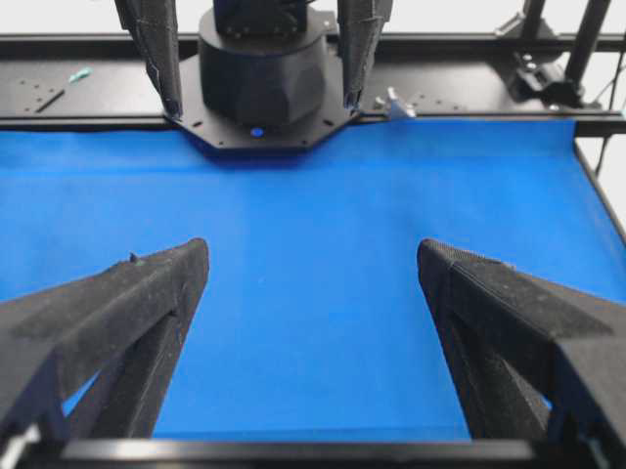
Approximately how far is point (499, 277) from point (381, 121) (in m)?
0.514

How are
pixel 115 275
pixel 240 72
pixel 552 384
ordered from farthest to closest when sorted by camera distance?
1. pixel 240 72
2. pixel 115 275
3. pixel 552 384

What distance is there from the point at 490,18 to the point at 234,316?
57.8cm

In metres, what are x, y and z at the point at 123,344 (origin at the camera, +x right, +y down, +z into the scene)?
(-0.032, 0.020, 0.111)

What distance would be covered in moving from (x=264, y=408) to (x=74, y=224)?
0.795 feet

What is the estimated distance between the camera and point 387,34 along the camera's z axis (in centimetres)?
75.6

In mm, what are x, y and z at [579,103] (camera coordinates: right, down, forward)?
(306, -141, 685)

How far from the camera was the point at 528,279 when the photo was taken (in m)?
0.122

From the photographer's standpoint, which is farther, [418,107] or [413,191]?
[418,107]

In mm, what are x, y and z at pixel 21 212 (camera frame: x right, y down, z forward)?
(-247, -16, 545)

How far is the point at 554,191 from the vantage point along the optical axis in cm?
58.1

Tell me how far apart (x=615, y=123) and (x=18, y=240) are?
0.587 meters

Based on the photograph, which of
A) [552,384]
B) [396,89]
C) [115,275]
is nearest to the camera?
[552,384]

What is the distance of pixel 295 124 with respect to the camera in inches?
23.67

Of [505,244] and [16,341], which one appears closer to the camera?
[16,341]

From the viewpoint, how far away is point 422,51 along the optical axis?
2.489 ft

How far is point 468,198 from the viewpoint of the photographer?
0.571 metres

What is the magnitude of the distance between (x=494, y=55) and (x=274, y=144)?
1.122ft

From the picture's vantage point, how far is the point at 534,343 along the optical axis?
96mm

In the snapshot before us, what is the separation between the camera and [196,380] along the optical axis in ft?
1.416

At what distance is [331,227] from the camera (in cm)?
54.0

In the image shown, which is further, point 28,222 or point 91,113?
point 91,113
